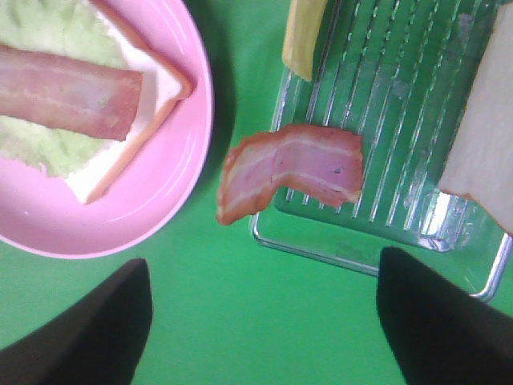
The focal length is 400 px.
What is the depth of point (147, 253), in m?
0.30
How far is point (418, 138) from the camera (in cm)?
25.1
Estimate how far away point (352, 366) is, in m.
0.29
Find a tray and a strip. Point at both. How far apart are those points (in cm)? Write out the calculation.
Tray: at (397, 60), depth: about 24.5 cm
Strip: at (54, 91), depth: about 25.0 cm
Difference in the image plane: about 21.1 cm
Depth difference = 25.0 - 24.5 = 0.5 cm
Total distance = sqrt(difference in the image plane^2 + depth difference^2) = sqrt(21.1^2 + 0.5^2) = 21.1 cm
